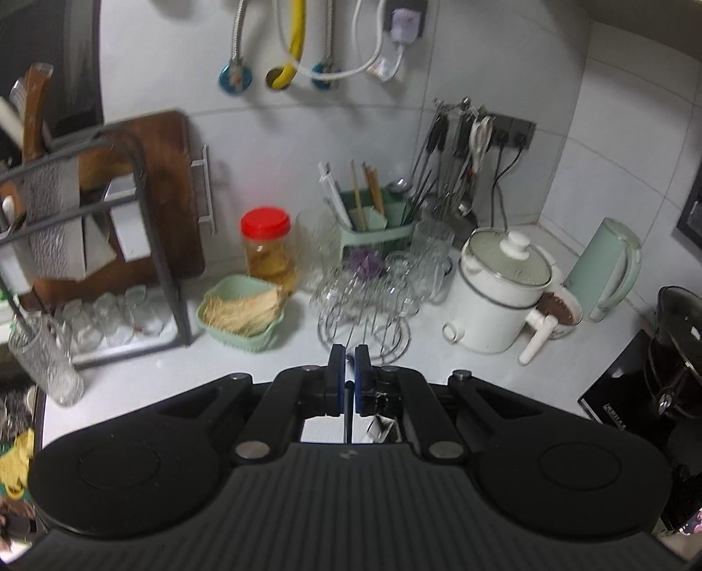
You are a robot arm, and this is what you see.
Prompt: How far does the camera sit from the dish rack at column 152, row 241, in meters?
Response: 0.401

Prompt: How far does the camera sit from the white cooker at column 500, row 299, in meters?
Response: 0.504

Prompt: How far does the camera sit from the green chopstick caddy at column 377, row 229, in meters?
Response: 0.646

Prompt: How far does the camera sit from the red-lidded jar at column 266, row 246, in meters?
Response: 0.577

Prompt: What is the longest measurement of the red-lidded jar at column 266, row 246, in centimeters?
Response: 14.3

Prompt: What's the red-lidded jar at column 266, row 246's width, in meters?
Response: 0.084

